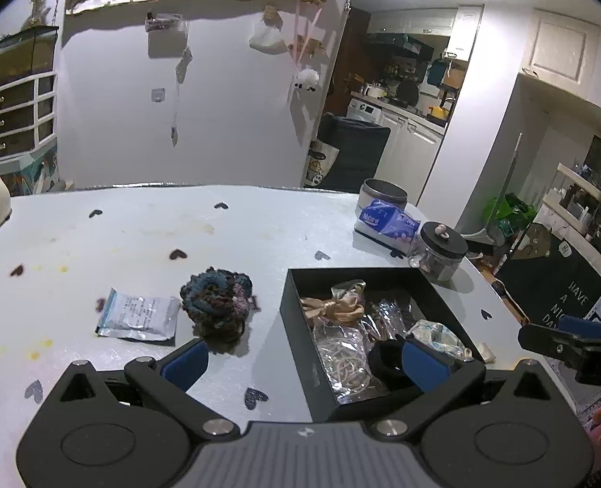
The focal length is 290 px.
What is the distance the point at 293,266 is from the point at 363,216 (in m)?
0.195

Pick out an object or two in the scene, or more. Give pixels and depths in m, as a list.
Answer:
- tissue pack (386, 221): 0.559 m
- dark knitted scrunchie (214, 300): 0.297 m
- grey tin (382, 193): 0.631 m
- beige satin bow (331, 307): 0.348 m
- black box (294, 320): 0.315 m
- black scrunchie (386, 359): 0.271 m

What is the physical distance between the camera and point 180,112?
40.62 inches

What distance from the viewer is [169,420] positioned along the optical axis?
0.180ft

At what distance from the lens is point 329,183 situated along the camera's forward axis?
1458 mm

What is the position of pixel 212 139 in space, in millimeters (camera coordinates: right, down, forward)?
(-365, -443, 1137)

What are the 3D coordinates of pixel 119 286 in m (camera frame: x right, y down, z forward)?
(-0.250, 0.052, 0.348)

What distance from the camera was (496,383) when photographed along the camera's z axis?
0.072 metres

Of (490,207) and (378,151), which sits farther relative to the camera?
(490,207)

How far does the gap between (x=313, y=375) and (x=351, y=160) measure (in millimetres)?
1312

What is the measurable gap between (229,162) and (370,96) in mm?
2174

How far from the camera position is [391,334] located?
1.144ft

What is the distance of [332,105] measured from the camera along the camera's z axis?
3.182 meters

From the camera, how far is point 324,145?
1.352 metres

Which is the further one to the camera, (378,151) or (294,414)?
(378,151)

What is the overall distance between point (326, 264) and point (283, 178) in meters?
0.932

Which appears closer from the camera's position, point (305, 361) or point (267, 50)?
point (305, 361)

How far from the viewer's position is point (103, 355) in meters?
0.258
